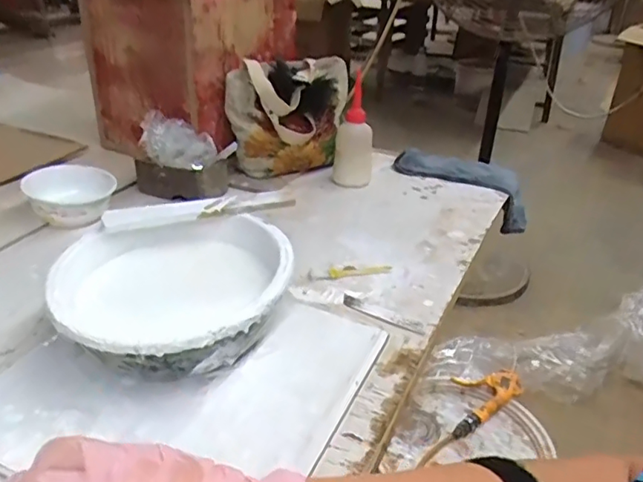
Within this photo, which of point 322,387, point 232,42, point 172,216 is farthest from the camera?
point 232,42

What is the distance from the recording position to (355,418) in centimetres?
47.4

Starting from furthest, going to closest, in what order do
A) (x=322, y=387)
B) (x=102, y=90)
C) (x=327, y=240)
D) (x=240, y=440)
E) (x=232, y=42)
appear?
(x=102, y=90) → (x=232, y=42) → (x=327, y=240) → (x=322, y=387) → (x=240, y=440)

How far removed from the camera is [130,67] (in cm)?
86.2

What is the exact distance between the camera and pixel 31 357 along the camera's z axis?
0.534 meters

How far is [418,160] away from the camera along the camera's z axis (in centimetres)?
96.4

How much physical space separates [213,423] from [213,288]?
0.581 feet

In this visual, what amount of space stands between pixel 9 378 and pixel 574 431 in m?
1.457

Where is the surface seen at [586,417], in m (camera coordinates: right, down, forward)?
(0.724, 0.483, 1.509)

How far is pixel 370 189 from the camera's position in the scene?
34.84 inches

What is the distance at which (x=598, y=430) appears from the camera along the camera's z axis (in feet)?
5.005

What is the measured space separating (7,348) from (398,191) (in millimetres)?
576

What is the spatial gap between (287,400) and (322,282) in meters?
0.182

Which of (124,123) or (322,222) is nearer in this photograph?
(322,222)

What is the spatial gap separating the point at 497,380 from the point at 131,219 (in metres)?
0.738

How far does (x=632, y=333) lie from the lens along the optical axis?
4.740 feet

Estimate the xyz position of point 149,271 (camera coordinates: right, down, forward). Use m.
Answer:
(-0.180, 0.032, 0.579)

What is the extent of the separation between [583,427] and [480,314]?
40.7 centimetres

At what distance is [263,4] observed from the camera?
2.839 ft

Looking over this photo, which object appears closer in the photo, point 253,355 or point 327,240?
point 253,355

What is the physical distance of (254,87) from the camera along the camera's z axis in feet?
2.768

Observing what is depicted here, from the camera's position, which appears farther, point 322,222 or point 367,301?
point 322,222

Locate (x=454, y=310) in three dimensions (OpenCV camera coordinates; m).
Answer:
(0.399, 0.209, 1.664)
